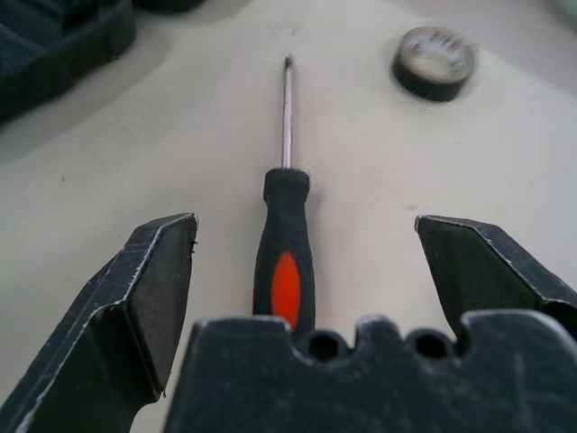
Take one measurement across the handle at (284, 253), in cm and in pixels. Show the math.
Physical size ~ 2.2 cm
Endpoints: (258, 253), (310, 253)
Apparent size = 310 - 258 = 52 px
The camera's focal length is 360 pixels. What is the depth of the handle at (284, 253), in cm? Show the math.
Depth = focal length * physical size / apparent size = 360 * 2.2 / 52 = 15.2 cm
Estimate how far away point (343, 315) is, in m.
0.151
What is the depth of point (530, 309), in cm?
6.1
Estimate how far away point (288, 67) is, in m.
0.227
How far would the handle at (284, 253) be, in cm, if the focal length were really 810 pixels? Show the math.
Depth = focal length * physical size / apparent size = 810 * 2.2 / 52 = 34.3 cm
